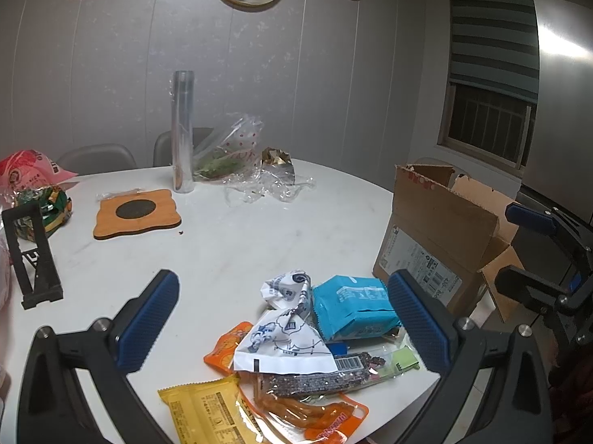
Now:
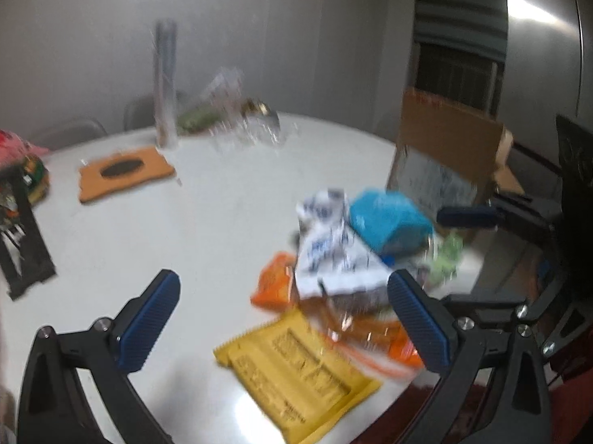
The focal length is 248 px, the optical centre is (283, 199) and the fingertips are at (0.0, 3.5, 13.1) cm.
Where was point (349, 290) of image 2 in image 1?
[282, 372]
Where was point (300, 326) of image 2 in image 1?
[230, 391]
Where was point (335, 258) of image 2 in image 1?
[276, 342]
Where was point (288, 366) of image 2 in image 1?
[207, 419]
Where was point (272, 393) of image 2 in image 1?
[188, 434]
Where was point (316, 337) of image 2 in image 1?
[239, 404]
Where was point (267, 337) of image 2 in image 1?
[200, 393]
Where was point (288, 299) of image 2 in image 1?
[228, 367]
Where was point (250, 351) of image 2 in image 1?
[184, 400]
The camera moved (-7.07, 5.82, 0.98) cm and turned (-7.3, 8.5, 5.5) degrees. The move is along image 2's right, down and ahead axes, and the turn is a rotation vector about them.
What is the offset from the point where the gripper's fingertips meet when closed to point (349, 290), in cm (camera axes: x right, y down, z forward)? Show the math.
Match in image 1: (282, 372)
Lens distortion: large, but it has little effect on this depth
Without the rotation = (282, 372) rotated by (7.3, -8.5, -5.5) degrees = (261, 331)
Parallax in x = 261 − 349 = -88 px
Pixels from centre = 261 − 283 = -22 px
Depth = (focal length × move right − pixels from centre × move ahead) / parallax = (248 × (-7.07) − (-22) × 0.98) / (-88) = (-1753.36 − (-21.56)) / (-88) = -1731.8 / (-88) = 19.7 cm
Right of the camera ≈ 5.7 cm
Down from the camera ≈ 7.9 cm
From the fingertips = (right, down, depth) − fingertips = (5.7, 7.9, 19.7) − (0.0, 3.5, 13.1) = (5.7, 4.4, 6.6) cm
Between the fingers? no
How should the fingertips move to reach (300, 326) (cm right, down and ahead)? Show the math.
Match in image 1: (230, 391)
Lens distortion: too large to triangulate
Estimated depth ≈ 17.0 cm
Right of the camera ≈ 1.3 cm
Down from the camera ≈ 9.7 cm
From the fingertips = (right, down, depth) − fingertips = (1.3, 9.7, 17.0) − (0.0, 3.5, 13.1) = (1.3, 6.2, 3.9) cm
Between the fingers? no
